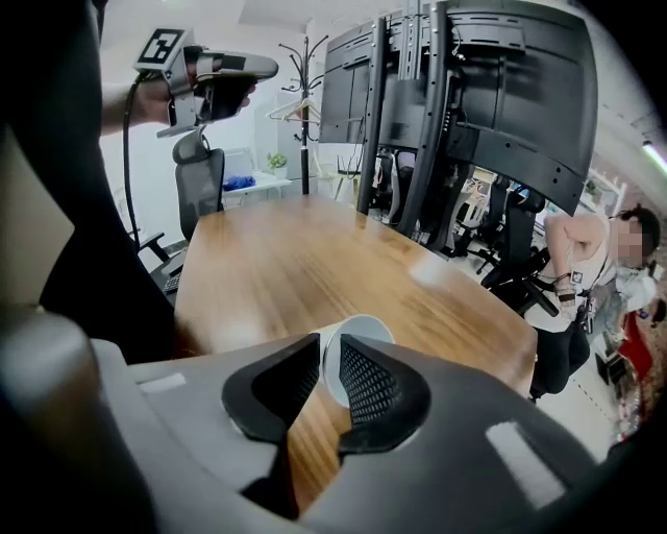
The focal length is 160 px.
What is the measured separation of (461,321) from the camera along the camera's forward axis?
21.9 cm

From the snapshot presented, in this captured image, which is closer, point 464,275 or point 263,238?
point 464,275

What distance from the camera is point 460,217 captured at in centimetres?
154.9

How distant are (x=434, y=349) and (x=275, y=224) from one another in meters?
0.50

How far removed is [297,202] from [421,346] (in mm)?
662

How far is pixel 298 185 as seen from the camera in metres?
1.50

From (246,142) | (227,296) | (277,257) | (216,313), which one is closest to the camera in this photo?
(216,313)

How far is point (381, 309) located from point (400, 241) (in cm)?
25.1

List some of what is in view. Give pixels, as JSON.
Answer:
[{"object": "seated person", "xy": [589, 260]}, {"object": "cup", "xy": [365, 326]}]

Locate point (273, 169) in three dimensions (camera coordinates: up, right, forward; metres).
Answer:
(0.671, -0.428, 0.992)

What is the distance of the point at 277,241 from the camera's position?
0.39m

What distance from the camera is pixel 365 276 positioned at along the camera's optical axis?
0.30 m

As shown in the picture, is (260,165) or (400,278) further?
(260,165)

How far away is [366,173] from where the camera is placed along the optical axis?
51.5cm

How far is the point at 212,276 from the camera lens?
0.28 meters

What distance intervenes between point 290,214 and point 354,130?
18.89 inches

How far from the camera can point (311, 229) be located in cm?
45.1

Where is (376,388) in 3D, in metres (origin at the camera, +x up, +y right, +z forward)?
(-0.064, 0.022, 0.066)
